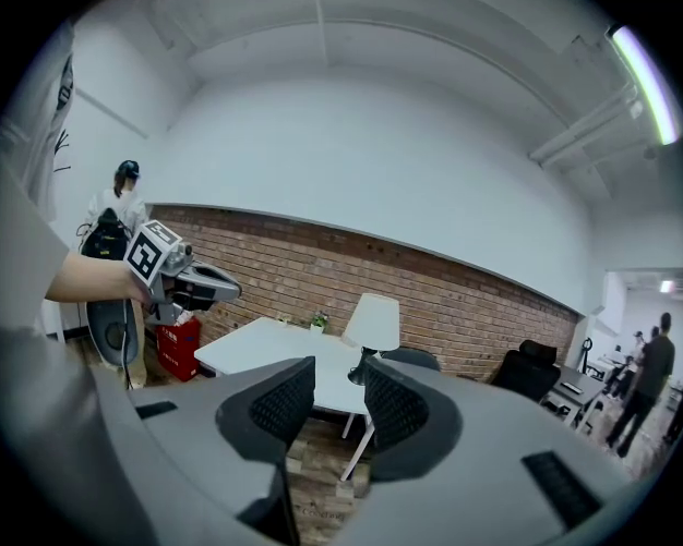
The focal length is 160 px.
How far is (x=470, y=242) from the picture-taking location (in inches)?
34.70

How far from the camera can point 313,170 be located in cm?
90.1

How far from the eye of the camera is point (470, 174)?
87.4 centimetres

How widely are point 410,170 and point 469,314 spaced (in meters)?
1.088

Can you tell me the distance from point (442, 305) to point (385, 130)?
1.263m

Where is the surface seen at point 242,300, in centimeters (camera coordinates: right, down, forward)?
(-70.5, 19.4, 106.5)

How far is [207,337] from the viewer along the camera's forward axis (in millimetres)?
1079

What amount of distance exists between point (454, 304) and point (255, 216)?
1543mm

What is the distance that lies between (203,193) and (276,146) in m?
0.637

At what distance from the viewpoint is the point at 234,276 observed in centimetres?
106.8

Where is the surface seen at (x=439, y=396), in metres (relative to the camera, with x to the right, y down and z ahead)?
(0.041, 0.052, 0.054)

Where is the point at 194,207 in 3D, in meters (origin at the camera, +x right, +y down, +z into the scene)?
(-1.257, -0.564, 1.081)

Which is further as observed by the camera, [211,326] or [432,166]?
[211,326]

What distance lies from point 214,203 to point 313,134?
0.821m

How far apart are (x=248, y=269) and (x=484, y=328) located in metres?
1.841

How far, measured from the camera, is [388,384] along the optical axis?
8.1cm

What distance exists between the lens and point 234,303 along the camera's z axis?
42.02 inches

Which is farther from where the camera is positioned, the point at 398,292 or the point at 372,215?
the point at 398,292

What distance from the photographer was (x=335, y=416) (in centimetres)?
104.3

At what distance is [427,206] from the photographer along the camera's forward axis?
2.913 ft

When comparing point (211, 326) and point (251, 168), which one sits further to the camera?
point (211, 326)
